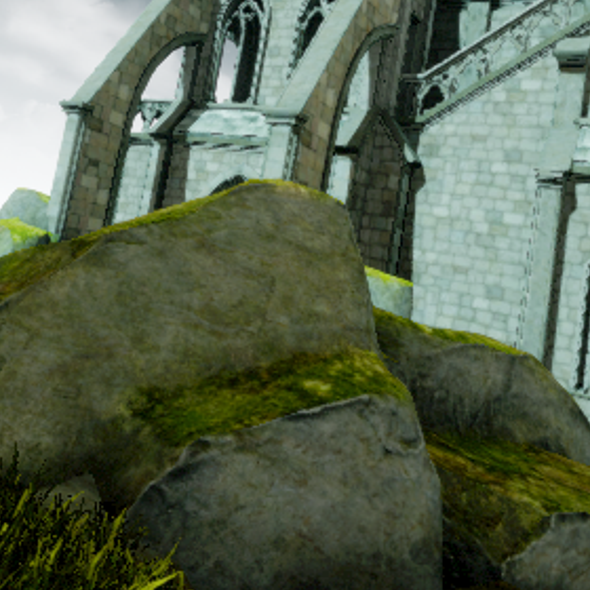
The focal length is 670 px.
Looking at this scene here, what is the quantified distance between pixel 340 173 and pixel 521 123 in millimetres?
4955

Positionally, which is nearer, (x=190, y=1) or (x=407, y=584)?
(x=407, y=584)

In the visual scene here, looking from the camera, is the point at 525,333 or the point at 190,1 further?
the point at 190,1

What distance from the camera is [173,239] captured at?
23.0 ft

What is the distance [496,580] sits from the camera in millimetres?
6516

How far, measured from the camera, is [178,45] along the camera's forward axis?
21.1m

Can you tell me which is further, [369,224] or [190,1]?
[190,1]

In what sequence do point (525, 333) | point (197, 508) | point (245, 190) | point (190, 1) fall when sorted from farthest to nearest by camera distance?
point (190, 1), point (525, 333), point (245, 190), point (197, 508)

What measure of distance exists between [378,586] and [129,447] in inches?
88.9

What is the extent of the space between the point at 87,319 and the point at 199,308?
1103 mm

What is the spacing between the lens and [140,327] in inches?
254

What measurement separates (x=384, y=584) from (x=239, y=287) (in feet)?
9.31

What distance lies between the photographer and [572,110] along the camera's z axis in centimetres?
1744

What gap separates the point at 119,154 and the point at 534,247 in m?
11.7

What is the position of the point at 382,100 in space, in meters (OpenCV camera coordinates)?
(2.50, -5.73, 19.31)

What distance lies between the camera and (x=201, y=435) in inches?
215

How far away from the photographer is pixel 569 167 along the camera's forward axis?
16.5 metres

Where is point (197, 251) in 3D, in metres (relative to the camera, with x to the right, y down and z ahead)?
(-1.05, -0.48, 7.05)

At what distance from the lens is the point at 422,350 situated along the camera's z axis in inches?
338

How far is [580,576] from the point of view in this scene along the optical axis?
729 cm

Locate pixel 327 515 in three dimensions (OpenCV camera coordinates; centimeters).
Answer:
(21, 168, 588)

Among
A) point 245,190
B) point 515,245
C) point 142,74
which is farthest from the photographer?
point 142,74

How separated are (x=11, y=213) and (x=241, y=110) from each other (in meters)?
7.99
